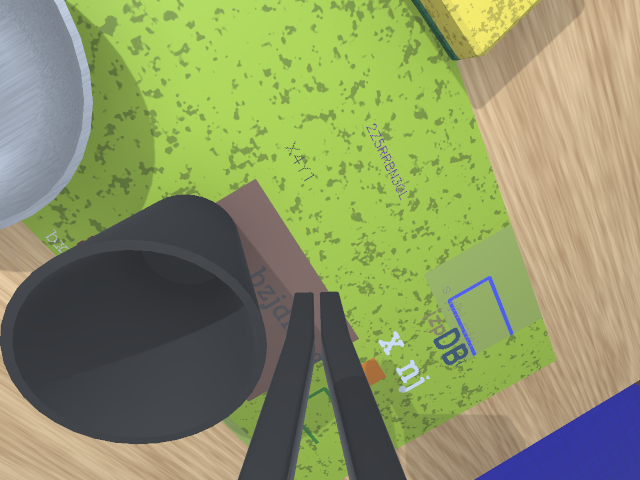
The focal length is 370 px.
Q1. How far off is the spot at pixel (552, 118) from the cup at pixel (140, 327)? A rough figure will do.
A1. 24 cm

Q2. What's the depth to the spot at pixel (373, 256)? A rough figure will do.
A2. 22 cm

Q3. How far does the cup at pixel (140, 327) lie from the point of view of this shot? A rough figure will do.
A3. 16 cm

